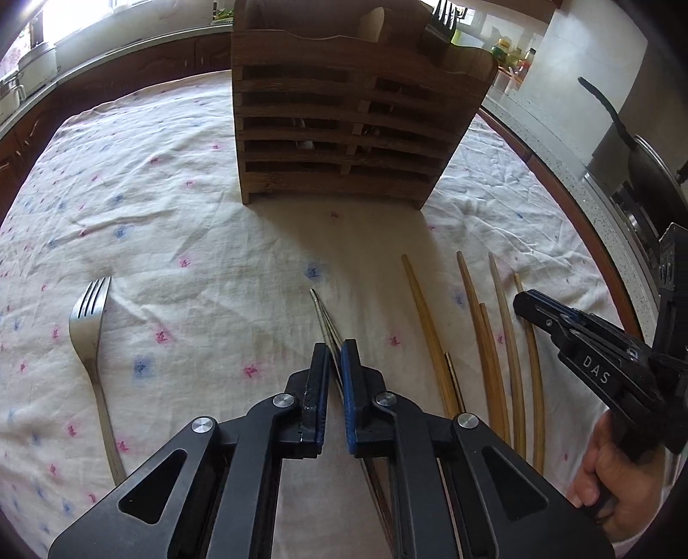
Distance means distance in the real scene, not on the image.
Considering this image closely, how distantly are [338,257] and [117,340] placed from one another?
13.9cm

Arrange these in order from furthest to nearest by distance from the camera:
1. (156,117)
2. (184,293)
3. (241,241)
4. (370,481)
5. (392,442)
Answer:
(156,117)
(241,241)
(184,293)
(370,481)
(392,442)

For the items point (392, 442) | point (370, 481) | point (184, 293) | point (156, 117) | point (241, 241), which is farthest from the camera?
point (156, 117)

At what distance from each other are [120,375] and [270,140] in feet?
0.508

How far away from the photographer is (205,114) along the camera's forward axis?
0.749 feet

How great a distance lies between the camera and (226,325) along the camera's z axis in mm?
125

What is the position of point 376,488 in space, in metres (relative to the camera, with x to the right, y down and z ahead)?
(0.021, 0.097, 0.096)

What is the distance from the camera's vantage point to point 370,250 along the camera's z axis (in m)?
0.166

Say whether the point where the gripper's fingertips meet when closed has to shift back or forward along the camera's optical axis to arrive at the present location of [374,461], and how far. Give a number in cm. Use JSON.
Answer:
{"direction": "back", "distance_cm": 2.7}

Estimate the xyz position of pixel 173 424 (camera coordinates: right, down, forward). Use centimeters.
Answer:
(-7.4, 6.6, 9.5)

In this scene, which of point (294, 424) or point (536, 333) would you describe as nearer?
point (294, 424)

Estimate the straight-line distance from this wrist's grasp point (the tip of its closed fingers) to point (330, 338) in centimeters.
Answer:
0.7

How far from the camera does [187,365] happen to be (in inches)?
4.36

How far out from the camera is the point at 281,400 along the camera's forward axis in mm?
80

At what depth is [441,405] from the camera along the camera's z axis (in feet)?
0.403

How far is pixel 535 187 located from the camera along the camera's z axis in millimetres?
291

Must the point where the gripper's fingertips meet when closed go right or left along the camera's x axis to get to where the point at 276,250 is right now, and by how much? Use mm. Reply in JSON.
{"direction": "left", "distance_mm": 32}

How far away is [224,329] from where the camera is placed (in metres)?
0.124

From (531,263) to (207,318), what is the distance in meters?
0.266

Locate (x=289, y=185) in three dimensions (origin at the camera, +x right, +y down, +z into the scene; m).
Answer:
(-0.027, -0.063, 0.165)

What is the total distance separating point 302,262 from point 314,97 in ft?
0.306

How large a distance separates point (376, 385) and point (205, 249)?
12.1cm

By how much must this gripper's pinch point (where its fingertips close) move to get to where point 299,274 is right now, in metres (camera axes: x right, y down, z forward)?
(-0.017, -0.039, 0.018)

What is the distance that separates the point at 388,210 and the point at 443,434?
158 mm

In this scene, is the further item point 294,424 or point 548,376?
point 548,376

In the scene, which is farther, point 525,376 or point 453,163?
point 453,163

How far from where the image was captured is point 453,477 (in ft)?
0.179
